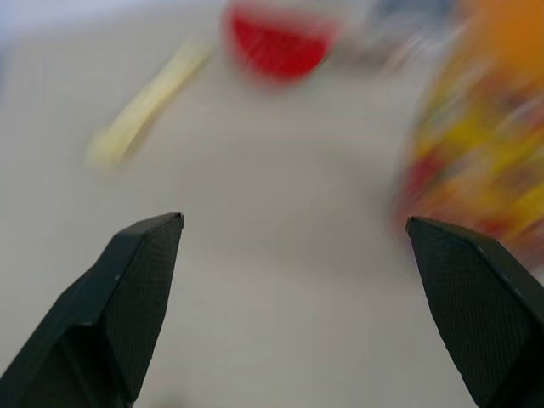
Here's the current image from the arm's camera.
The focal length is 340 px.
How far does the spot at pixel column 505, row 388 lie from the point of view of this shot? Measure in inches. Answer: 2.4 in
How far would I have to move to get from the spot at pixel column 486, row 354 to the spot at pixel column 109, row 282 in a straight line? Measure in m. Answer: 0.076 m
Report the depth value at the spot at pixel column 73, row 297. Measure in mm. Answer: 60 mm
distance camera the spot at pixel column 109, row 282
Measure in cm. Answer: 6.2 cm
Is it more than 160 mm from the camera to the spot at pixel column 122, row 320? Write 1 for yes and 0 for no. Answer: 0
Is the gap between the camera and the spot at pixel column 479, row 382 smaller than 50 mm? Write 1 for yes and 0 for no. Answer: 0
